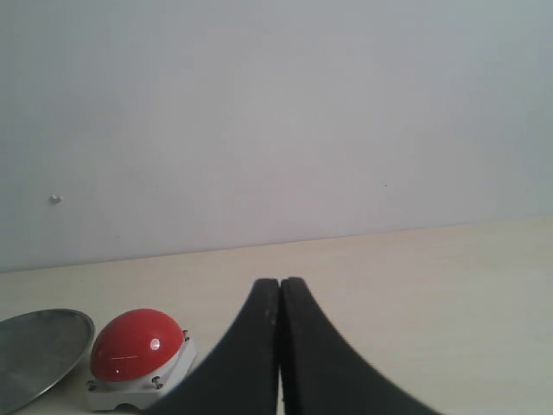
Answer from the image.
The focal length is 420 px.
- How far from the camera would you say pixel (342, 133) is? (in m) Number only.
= 0.681
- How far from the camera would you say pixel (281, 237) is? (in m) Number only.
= 0.748
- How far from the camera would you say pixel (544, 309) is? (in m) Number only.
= 0.485
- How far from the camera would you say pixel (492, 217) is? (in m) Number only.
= 0.733
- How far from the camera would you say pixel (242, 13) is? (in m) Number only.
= 0.618
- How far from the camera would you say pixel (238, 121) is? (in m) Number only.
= 0.675
